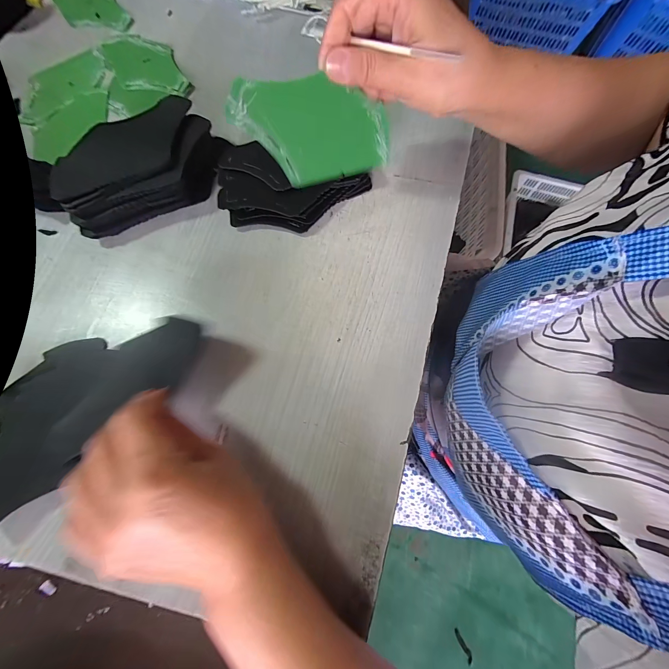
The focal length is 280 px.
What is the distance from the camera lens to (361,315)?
0.878 feet

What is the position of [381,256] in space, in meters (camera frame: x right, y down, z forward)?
(0.047, -0.078, 0.283)

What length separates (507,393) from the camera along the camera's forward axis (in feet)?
0.673

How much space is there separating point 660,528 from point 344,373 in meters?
0.196

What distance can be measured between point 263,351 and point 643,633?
0.895ft

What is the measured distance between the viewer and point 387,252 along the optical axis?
11.19 inches

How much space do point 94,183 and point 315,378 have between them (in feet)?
0.847

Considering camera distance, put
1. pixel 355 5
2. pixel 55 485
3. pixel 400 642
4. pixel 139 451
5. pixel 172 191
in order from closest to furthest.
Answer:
1. pixel 139 451
2. pixel 355 5
3. pixel 55 485
4. pixel 172 191
5. pixel 400 642

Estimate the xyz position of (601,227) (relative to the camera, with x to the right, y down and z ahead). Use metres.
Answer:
(0.167, -0.067, 0.178)

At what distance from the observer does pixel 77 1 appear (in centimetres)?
35.7

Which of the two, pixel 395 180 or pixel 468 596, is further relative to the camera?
pixel 468 596

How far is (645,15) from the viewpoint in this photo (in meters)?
1.107

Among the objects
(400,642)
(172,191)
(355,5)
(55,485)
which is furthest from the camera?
(400,642)

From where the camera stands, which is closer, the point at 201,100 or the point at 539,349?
the point at 539,349

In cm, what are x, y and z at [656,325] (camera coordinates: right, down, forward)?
(17.5, -0.5, 15.5)

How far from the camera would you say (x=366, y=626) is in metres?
0.204

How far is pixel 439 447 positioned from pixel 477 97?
334mm

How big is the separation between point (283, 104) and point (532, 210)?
4.375 feet

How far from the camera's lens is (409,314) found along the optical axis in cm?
26.7

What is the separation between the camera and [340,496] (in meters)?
0.226

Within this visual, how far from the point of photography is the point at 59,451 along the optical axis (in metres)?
0.217

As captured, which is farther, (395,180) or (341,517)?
(395,180)

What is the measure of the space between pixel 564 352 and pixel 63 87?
556 millimetres
